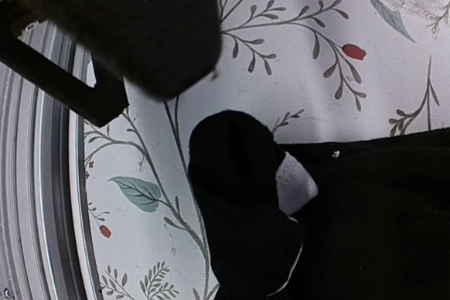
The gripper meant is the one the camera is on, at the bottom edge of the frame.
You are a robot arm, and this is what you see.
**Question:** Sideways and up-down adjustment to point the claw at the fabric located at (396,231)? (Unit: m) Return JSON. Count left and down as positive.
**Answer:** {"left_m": -0.049, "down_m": -0.031}

